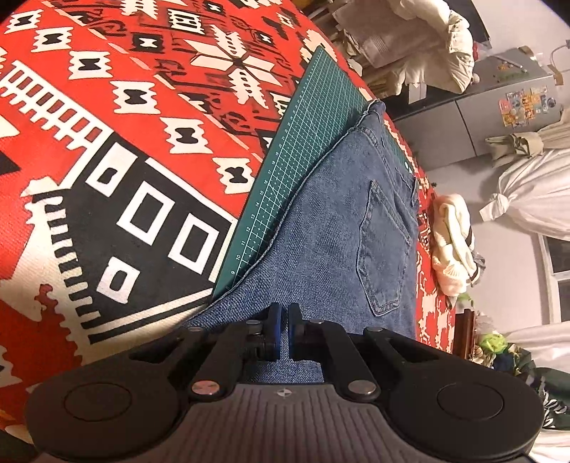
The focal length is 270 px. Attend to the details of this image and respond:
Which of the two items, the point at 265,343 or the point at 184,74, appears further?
the point at 184,74

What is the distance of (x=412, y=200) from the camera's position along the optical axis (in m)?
0.346

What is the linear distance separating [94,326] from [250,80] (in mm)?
216

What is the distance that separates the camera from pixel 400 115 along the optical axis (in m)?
1.506

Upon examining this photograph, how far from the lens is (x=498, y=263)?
1.176 m

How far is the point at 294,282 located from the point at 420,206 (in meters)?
0.397

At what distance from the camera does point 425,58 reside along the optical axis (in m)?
0.729

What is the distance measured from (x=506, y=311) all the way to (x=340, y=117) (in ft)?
4.763

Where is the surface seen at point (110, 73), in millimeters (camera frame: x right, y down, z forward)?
(-109, -110, 112)

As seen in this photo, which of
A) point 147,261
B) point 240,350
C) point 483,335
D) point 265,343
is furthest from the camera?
point 483,335

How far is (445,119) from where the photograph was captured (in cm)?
136.1

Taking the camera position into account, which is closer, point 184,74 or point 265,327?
point 265,327

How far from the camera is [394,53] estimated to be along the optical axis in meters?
0.731

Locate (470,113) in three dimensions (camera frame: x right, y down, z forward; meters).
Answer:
(1.199, -0.873, 1.234)

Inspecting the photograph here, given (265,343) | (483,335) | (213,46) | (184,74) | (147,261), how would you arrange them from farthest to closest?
(483,335) > (213,46) > (184,74) > (147,261) > (265,343)

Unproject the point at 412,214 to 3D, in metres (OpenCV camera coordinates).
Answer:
(0.180, -0.048, 0.341)

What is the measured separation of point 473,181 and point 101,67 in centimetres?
207.1

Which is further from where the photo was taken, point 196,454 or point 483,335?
point 483,335

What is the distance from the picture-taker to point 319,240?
20.0cm

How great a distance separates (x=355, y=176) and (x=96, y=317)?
243 mm

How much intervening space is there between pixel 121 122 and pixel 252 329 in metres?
0.134

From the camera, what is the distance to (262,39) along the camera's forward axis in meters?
0.217

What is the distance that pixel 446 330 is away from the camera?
1.634 ft
